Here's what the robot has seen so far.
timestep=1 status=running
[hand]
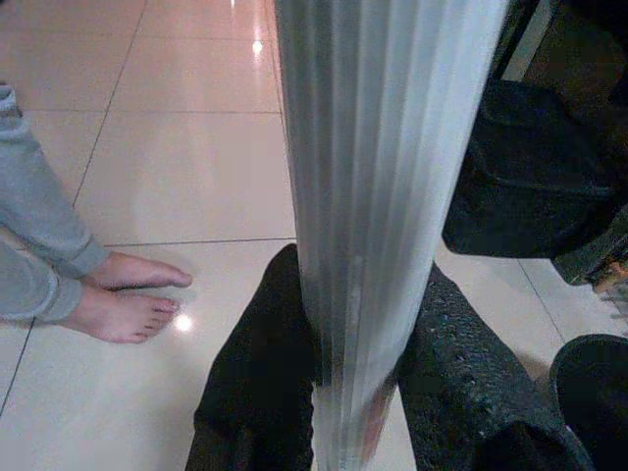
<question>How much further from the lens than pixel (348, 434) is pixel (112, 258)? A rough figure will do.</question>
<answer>Just about 0.71 metres.</answer>
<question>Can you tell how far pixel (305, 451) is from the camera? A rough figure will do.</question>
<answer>Around 0.06 metres.</answer>
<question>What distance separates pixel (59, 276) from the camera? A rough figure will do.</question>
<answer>0.72 metres from the camera.</answer>
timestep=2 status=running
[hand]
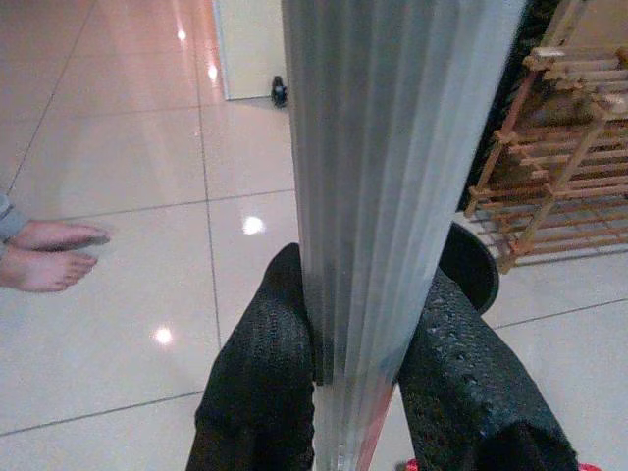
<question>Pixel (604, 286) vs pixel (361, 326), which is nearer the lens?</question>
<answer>Looks like pixel (361, 326).</answer>
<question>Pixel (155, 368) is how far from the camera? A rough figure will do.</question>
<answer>Around 0.83 metres.</answer>
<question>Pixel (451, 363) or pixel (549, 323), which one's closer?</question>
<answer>It's pixel (451, 363).</answer>
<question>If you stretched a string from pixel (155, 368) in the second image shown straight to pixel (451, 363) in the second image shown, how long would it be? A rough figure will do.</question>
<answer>I'd say 0.89 metres.</answer>
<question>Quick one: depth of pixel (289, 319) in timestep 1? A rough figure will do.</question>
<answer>Roughly 0.07 metres from the viewpoint.</answer>
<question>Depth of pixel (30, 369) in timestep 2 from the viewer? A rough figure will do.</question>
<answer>Approximately 0.82 metres.</answer>
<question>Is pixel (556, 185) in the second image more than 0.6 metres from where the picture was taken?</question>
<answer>Yes</answer>
